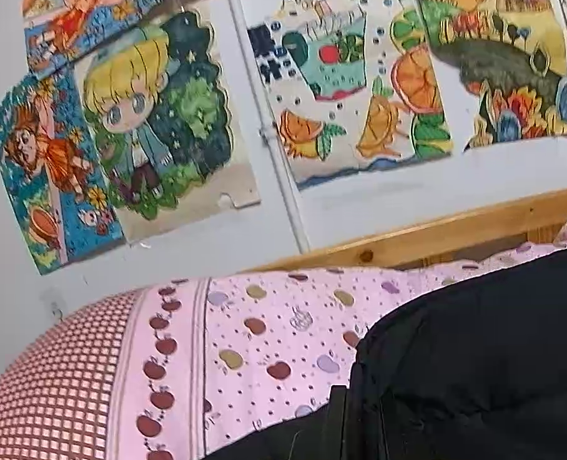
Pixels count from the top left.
Of the point at (391, 285) and the point at (316, 117), the shallower in depth is the point at (391, 285).
Of the point at (98, 203) and the point at (411, 76), the lower depth value goes to the point at (411, 76).
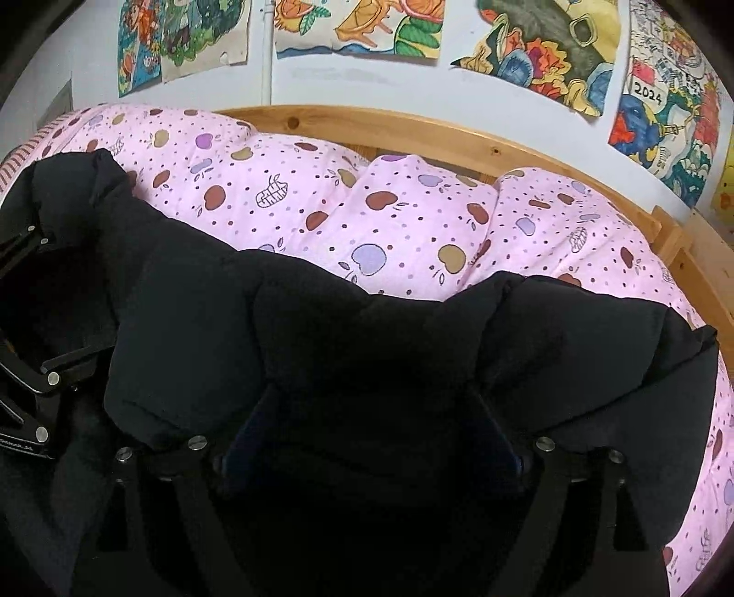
Of the point at (183, 399) and the point at (280, 166), the shallower in depth is the point at (183, 399).
Of the point at (410, 183) and the point at (523, 101), the lower depth value goes to the point at (410, 183).
